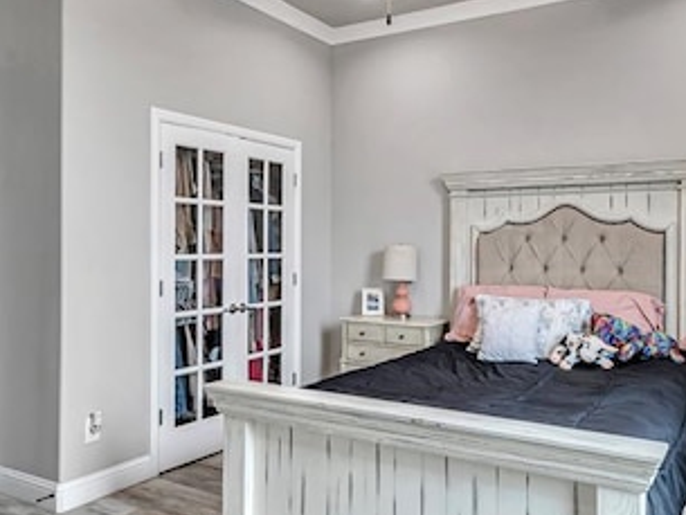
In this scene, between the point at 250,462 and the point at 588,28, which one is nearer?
the point at 250,462

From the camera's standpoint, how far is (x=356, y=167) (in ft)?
16.4

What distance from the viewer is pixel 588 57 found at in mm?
3959

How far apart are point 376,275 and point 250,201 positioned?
110 centimetres

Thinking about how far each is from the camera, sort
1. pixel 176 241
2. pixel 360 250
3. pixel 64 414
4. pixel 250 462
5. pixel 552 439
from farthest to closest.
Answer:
pixel 360 250
pixel 176 241
pixel 64 414
pixel 250 462
pixel 552 439

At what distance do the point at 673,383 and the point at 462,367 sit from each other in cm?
97

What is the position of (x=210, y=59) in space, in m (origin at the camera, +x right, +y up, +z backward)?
(-0.79, 1.20, -4.06)

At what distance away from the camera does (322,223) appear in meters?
5.04

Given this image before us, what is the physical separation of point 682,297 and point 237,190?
108 inches

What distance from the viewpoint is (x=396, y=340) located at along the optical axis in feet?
14.3

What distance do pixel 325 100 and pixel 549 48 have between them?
174 cm

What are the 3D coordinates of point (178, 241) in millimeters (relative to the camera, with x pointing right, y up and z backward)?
(-933, 96, -3922)

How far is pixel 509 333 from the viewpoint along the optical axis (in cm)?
343

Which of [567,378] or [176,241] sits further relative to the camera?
[176,241]

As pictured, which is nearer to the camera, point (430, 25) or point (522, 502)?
point (522, 502)

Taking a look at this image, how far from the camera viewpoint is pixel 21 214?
3.47 m

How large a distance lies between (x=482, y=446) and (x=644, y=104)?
2.68 meters

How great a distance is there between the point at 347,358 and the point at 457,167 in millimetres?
1510

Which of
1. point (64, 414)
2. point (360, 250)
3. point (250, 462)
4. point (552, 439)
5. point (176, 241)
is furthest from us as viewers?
point (360, 250)

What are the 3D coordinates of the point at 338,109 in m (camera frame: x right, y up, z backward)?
(-0.02, 1.15, -5.09)

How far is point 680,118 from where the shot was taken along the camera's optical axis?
12.0ft

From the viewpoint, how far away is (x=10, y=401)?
11.6 ft

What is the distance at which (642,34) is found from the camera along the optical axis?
3765 mm
